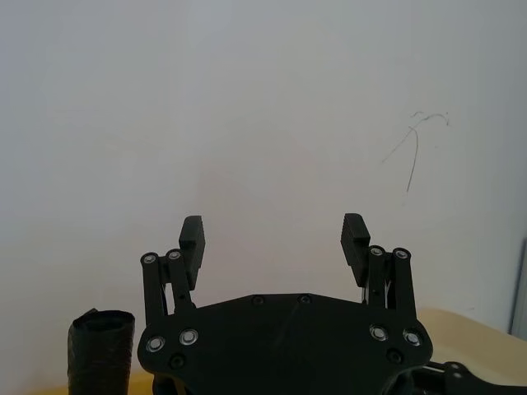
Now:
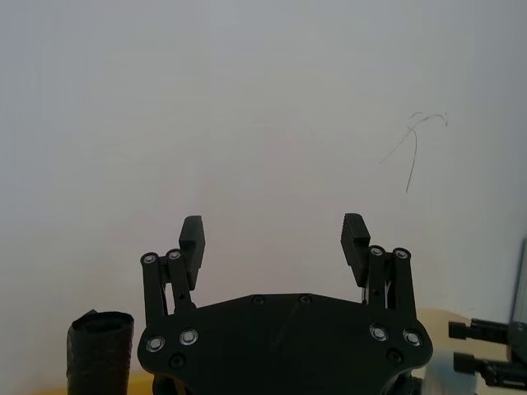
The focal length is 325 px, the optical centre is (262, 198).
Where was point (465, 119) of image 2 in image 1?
[466, 119]
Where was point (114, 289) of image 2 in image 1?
[114, 288]
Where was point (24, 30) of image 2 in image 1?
[23, 29]
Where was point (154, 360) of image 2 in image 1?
on the gripper
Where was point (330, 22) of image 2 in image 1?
[331, 22]
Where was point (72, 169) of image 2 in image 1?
[71, 169]
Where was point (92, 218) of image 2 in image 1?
[91, 218]
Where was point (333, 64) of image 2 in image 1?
[334, 64]
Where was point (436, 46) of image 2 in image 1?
[438, 46]
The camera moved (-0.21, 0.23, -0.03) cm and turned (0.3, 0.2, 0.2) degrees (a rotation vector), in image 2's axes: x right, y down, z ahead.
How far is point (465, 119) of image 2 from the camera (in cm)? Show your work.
In image 1: (466, 119)
Lens distortion: small
With the camera's turn undone = (466, 119) rotated by (-0.3, -0.2, -0.2) degrees = (464, 120)
Disparity in x = 464 - 465 = -1 px, too small to triangulate
Estimated depth ≈ 59.7 cm
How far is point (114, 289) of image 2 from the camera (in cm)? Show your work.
In image 1: (114, 288)
Lens distortion: small
With the camera's turn undone = (114, 288) rotated by (-0.3, -0.2, -0.2) degrees = (113, 291)
Disparity in y = 291 - 289 = 2 px, too small to triangulate
Estimated depth ≈ 33.6 cm
